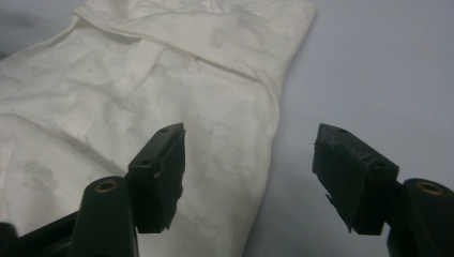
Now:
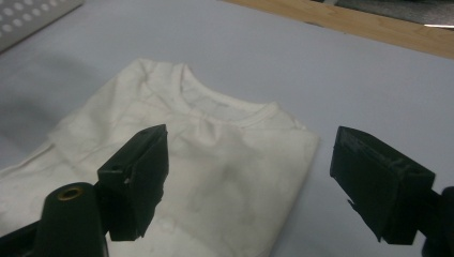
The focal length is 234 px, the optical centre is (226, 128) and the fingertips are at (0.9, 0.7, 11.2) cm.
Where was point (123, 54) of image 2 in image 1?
out of view
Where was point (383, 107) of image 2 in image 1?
out of view
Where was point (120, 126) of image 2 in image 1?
[137, 9]
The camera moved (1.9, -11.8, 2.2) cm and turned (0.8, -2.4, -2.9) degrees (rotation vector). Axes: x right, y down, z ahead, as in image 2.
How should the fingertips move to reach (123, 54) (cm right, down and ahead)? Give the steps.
In image 1: out of view, so can't triangulate
Depth by eye ≈ 30.8 cm
Right of the camera ≈ -13.7 cm
Down from the camera ≈ -9.9 cm
Offset = (right, down, depth) - fingertips = (-13.7, -9.9, 30.8) - (0.9, 0.7, 11.2) = (-14.6, -10.6, 19.6) cm
Between the fingers? no
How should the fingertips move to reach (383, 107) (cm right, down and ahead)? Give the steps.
In image 1: out of view, so can't triangulate
Depth by eye ≈ 23.2 cm
Right of the camera ≈ 15.8 cm
Down from the camera ≈ -2.1 cm
Offset = (right, down, depth) - fingertips = (15.8, -2.1, 23.2) - (0.9, 0.7, 11.2) = (14.9, -2.8, 12.0) cm
Between the fingers? no
